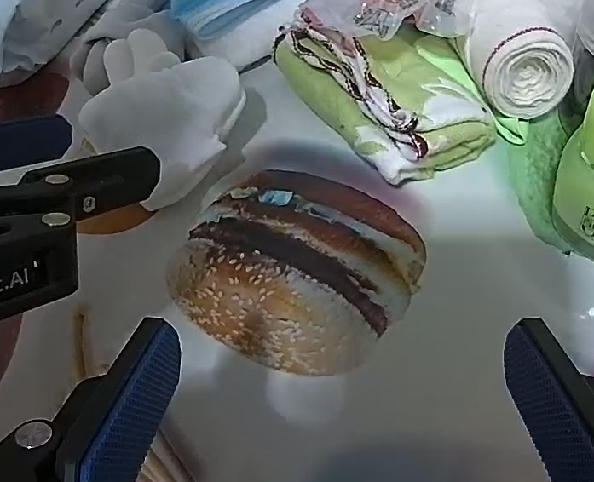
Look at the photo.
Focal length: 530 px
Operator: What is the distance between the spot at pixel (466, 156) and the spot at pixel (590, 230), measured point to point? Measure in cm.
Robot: 6.3cm
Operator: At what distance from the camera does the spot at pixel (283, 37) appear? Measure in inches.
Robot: 9.7in
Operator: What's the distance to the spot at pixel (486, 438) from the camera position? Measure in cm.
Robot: 15.0cm
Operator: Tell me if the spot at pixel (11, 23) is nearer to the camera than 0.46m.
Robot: yes
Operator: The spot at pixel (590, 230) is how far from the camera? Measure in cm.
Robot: 16.5cm
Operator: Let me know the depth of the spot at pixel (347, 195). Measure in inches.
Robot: 8.4in
